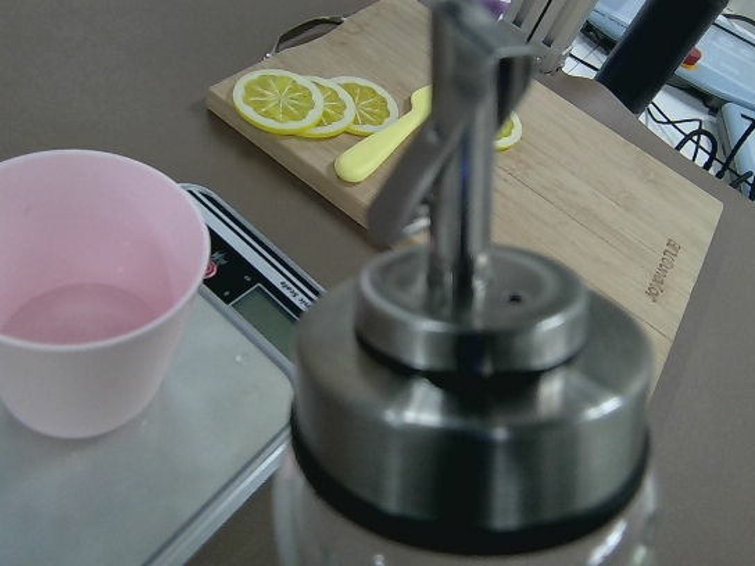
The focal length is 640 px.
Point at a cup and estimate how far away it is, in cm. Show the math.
Pixel: (78, 247)
Endpoints: (77, 150), (77, 437)
Size in pixels = 437 − 150 = 287 px
Physical size ≈ 10.2 cm
Distance from the camera = focal length × physical size ÷ size in pixels = 640 × 10.2 ÷ 287 = 22.7 cm
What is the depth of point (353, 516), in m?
0.156
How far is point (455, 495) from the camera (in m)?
0.141
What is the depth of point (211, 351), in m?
0.274
